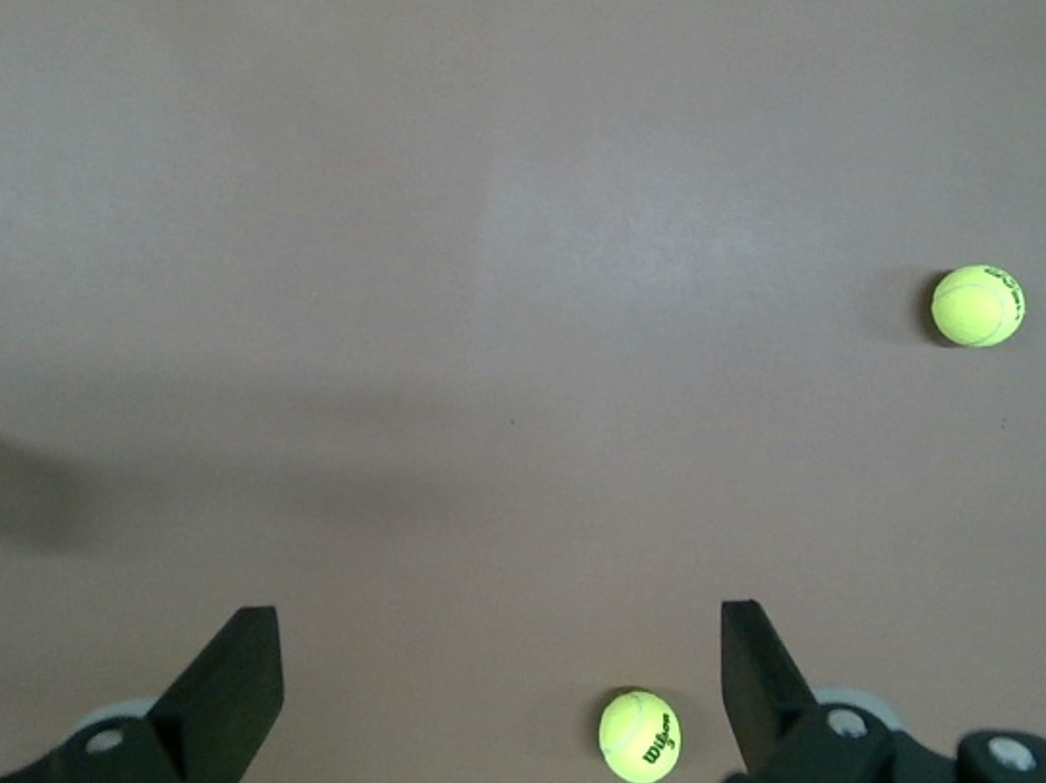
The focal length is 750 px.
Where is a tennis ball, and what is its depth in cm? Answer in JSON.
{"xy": [639, 729], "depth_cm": 60.0}
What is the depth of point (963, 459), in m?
0.649
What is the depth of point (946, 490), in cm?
65.0
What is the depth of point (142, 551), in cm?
63.3
